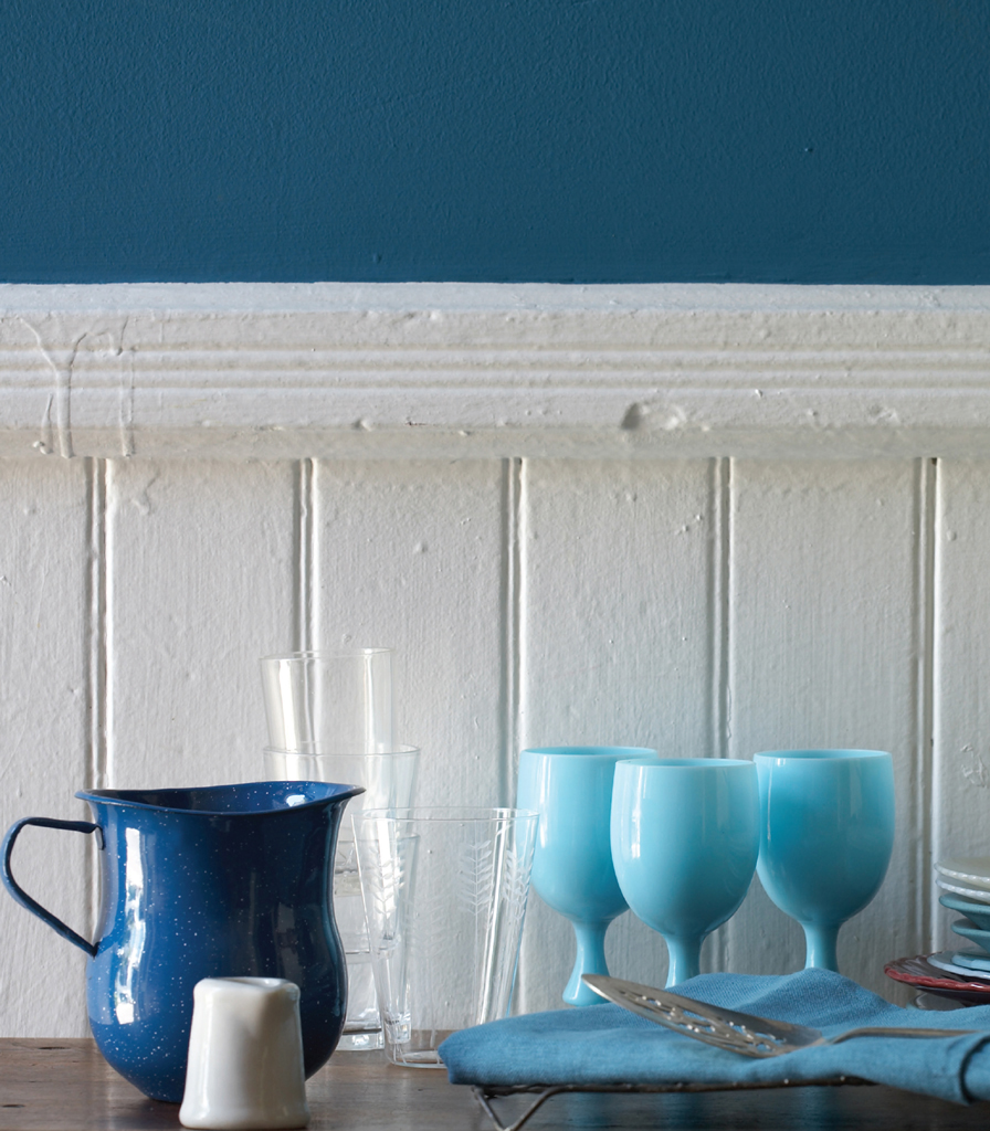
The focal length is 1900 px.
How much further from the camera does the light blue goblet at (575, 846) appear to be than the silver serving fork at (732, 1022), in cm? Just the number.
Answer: 13
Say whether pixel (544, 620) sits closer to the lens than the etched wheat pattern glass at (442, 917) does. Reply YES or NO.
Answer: NO
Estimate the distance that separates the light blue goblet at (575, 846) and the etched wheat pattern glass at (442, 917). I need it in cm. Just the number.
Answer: 10
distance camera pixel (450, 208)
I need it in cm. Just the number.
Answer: 108
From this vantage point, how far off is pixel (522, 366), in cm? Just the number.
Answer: 104
